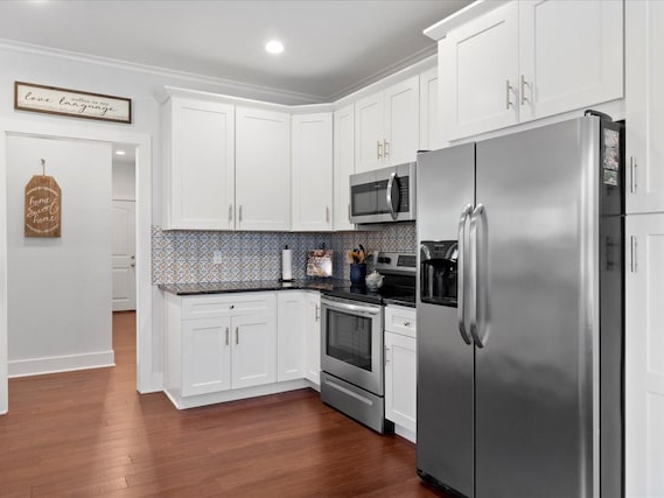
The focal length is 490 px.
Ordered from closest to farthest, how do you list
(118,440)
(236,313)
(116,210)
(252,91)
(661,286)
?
(661,286) → (118,440) → (236,313) → (252,91) → (116,210)

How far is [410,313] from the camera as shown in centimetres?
296

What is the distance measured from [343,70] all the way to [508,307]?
9.36 feet

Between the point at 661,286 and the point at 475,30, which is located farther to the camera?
the point at 475,30

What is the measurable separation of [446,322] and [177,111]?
2743 mm

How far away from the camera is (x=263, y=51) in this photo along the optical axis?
3.80 m

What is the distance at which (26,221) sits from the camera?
4.72 m

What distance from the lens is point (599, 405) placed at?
1868mm

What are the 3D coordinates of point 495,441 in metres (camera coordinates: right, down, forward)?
(0.71, 0.84, 2.18)

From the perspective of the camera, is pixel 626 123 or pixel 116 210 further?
pixel 116 210

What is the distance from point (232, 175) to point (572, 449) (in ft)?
10.3

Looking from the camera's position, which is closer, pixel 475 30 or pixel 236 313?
pixel 475 30

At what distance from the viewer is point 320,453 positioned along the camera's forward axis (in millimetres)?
2942

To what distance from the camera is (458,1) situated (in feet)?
9.86

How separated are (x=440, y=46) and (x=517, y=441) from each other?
206 centimetres

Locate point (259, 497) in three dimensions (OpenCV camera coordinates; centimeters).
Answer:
(-36, 123, 243)

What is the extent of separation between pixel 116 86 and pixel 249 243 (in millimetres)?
1709

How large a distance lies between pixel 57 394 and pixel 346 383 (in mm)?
2458

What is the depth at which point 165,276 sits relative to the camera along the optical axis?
417cm

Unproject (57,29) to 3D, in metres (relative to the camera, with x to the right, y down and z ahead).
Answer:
(-1.91, -1.53, 3.39)

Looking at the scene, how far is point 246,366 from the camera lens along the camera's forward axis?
3.88 meters

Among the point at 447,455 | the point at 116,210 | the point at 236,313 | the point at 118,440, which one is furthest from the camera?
the point at 116,210

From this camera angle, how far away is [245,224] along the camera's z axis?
165 inches
